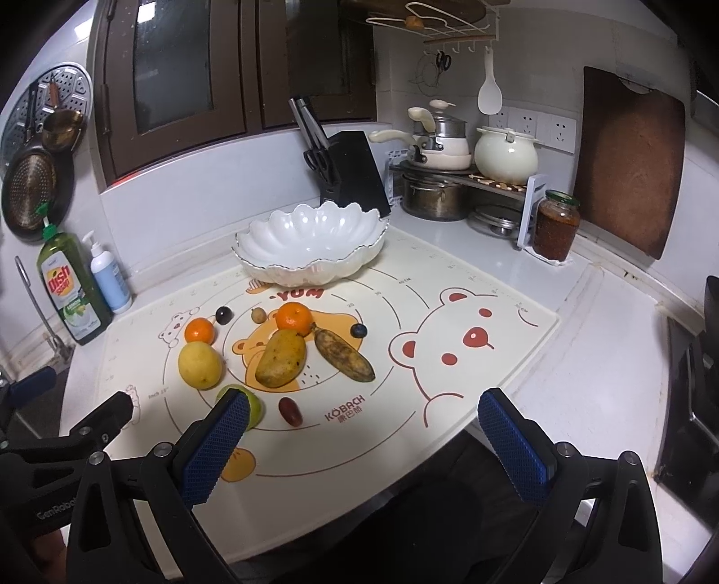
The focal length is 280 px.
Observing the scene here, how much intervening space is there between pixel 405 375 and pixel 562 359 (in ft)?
0.721

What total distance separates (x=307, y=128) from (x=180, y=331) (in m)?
0.484

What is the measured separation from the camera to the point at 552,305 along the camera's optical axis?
389mm

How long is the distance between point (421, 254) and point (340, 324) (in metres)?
0.246

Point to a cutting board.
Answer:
(629,162)

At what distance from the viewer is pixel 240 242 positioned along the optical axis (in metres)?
0.471

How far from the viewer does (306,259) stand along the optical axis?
518 millimetres

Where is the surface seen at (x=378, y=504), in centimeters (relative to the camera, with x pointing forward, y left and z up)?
(20.7, -1.3, -17.8)

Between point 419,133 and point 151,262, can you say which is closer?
point 151,262

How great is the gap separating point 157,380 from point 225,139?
0.548 m

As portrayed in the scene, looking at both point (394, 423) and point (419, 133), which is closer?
point (394, 423)

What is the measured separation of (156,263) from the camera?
0.494 m

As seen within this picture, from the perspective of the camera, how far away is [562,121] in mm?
419

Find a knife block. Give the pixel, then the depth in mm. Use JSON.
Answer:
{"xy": [350, 170], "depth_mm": 561}

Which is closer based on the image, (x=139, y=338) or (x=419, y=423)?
(x=419, y=423)

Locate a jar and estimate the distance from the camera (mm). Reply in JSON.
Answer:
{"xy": [554, 225], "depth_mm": 457}

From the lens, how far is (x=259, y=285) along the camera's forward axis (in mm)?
466

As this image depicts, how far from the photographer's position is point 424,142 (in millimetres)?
586

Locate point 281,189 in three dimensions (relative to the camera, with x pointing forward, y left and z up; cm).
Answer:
(61.1, 19.9, 29.1)

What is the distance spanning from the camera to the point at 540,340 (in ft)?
1.076
